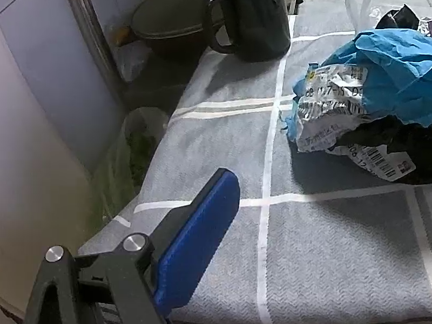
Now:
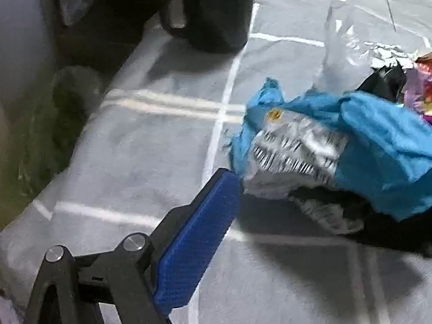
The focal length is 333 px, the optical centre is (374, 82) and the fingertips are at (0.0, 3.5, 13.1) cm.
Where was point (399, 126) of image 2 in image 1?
[402, 41]
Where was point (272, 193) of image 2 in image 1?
[321, 144]
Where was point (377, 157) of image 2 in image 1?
[386, 68]
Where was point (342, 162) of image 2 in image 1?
[366, 89]
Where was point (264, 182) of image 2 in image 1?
[312, 136]
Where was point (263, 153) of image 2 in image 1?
[305, 109]
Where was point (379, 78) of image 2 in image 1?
[389, 20]
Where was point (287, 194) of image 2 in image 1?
[334, 143]
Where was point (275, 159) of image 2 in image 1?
[315, 108]
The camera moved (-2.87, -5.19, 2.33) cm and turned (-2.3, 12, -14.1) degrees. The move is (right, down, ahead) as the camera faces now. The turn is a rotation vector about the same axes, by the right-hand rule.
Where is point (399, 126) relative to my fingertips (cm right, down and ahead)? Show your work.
Same point in image 1: (402, 41)
Lens distortion: small
With the camera's turn undone = (402, 41) rotated by (2.3, -12, 14.1) degrees = (344, 27)
Parallax in y = 27 - 126 = -99 px
Pixels from centre = 27 - 82 = -55 px
Depth = (focal length * move down - pixels from centre * move ahead) / parallax = (333 * (-5.19) - (-55) * 2.33) / (-99) = (-1728.27 - (-128.15)) / (-99) = -1600.12 / (-99) = 16.2 cm
Right of the camera = (x - centre x) * depth / focal length = (399 - 374) * 16.2 / 333 = 1.2 cm
Down from the camera = (y - centre y) * depth / focal length = (126 - 82) * 16.2 / 333 = 2.1 cm
From the fingertips = (right, down, depth) - fingertips = (1.2, 2.1, 16.2) - (0.0, 3.5, 13.1) = (1.2, -1.4, 3.1) cm
Would closing now pinch that exact spot? no
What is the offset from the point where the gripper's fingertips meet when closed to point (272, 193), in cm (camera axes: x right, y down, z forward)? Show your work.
Same point in image 1: (321, 144)
Lens distortion: too large to triangulate
Depth: about 20.3 cm
Right of the camera: about -6.7 cm
Down from the camera: about 7.2 cm
From the fingertips = (right, down, depth) - fingertips = (-6.7, 7.2, 20.3) - (0.0, 3.5, 13.1) = (-6.7, 3.7, 7.2) cm
Would closing now pinch that exact spot? no
